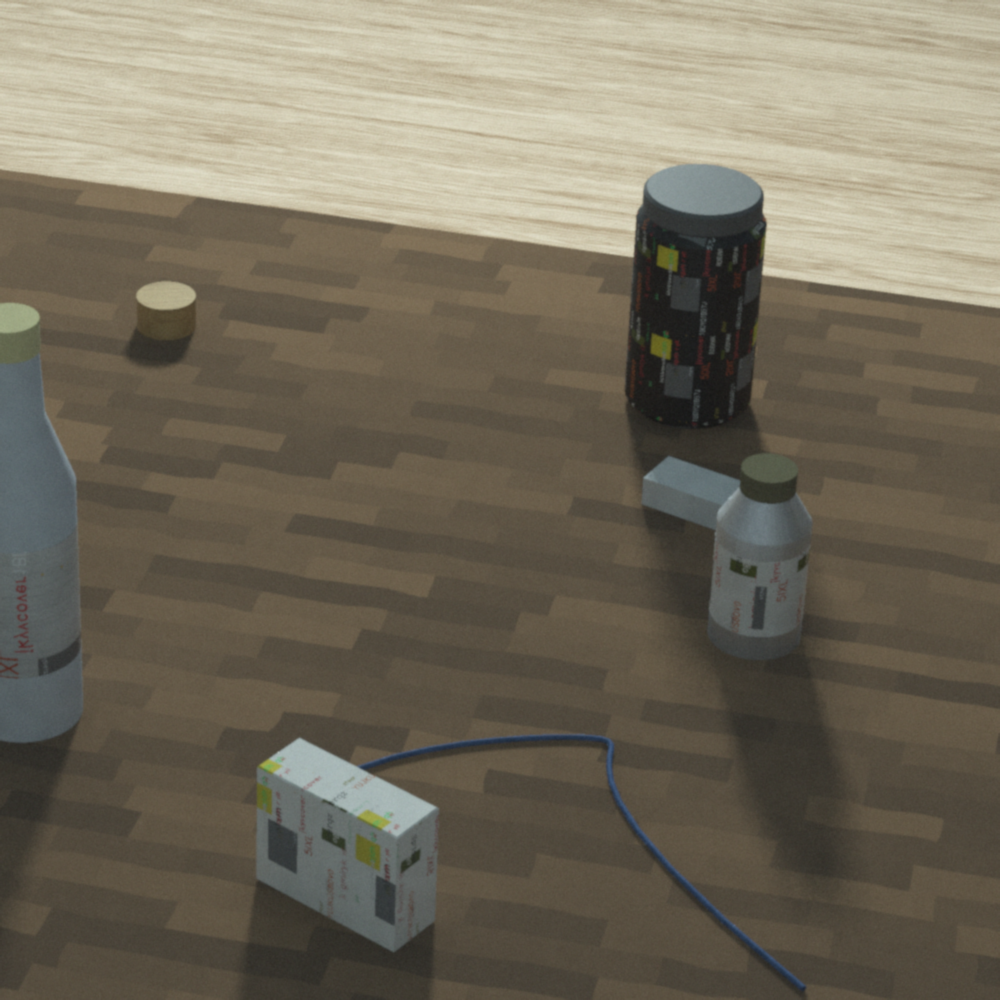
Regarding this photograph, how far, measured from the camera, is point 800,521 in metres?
1.768

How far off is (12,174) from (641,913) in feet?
2.847

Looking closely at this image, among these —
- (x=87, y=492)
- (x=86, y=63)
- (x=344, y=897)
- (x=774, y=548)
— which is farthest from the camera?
(x=86, y=63)

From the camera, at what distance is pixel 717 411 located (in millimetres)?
1995

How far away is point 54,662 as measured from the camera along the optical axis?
1691 millimetres

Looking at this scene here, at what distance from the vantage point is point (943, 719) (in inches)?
69.23

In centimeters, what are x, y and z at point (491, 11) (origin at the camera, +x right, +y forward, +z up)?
(-1.1, 451.6, 66.0)

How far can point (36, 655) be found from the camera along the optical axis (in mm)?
1683

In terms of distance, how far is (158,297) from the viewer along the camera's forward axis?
2074mm

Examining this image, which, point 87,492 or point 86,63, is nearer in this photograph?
point 87,492

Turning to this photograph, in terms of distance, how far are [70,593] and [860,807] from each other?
413mm

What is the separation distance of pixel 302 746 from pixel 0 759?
186 mm

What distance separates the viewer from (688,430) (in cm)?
200.3

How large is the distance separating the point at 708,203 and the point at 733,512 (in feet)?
0.813

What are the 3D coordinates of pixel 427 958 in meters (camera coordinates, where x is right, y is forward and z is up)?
(-0.034, 1.576, -0.216)

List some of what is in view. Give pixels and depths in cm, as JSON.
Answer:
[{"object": "block", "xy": [687, 491], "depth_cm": 191.0}, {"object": "cylinder", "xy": [166, 310], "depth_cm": 206.1}]

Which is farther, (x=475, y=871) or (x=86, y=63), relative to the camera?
(x=86, y=63)

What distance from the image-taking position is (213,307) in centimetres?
211.0
